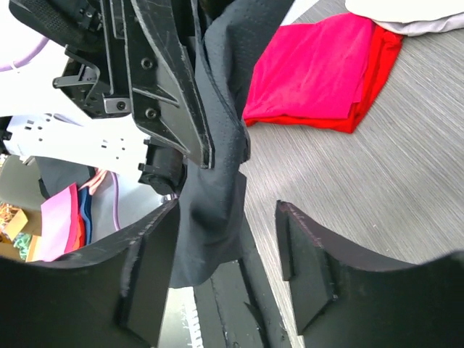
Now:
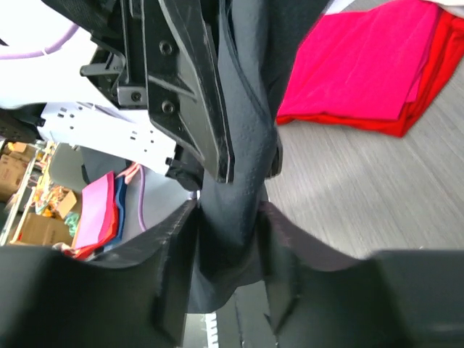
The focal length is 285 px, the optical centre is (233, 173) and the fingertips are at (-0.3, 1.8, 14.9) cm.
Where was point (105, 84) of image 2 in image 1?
[79, 95]
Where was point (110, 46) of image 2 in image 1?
[84, 59]
